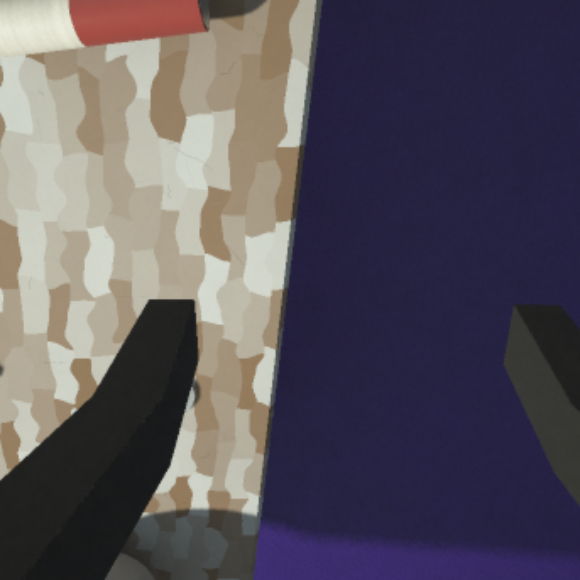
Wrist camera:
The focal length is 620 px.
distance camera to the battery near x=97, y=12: 17.6 cm
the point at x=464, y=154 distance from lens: 90.3 cm
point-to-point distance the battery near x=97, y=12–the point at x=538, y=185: 87.2 cm
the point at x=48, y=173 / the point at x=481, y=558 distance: 141.3 cm
